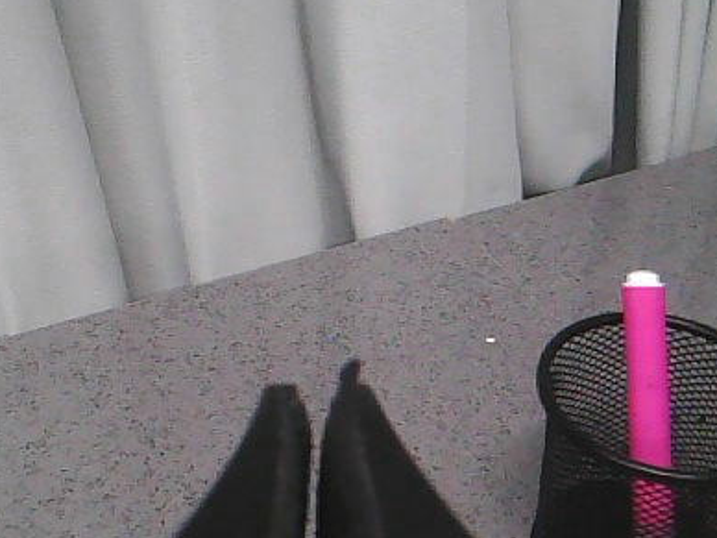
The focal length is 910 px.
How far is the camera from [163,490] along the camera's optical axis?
43.8 cm

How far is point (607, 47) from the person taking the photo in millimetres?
654

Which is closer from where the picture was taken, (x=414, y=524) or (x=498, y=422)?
(x=414, y=524)

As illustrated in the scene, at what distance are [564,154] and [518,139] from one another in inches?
1.92

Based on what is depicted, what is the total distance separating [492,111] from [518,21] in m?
0.068

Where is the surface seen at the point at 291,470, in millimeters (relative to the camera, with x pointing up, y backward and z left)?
(-19, -90, 7)

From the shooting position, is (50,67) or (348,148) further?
(348,148)

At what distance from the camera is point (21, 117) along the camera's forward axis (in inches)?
17.98

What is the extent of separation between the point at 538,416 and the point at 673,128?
1.062 ft

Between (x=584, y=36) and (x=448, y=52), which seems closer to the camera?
(x=448, y=52)

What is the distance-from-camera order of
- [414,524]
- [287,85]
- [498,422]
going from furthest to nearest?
[287,85]
[498,422]
[414,524]

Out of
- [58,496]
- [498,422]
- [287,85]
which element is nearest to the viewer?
[58,496]

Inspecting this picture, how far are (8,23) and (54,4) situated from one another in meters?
0.048

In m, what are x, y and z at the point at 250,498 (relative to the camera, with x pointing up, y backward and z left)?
(-0.021, -0.085, 0.010)

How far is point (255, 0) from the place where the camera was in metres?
0.503

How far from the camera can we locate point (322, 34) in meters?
0.545

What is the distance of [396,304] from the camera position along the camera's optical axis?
21.83 inches

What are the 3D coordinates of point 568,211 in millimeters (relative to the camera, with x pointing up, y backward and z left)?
(40, -640, -145)

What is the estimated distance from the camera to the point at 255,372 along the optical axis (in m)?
0.506

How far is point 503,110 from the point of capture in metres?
0.613

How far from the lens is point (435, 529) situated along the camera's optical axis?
0.268 ft

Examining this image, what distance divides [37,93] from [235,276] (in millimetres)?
179

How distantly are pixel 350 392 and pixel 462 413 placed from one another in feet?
1.236
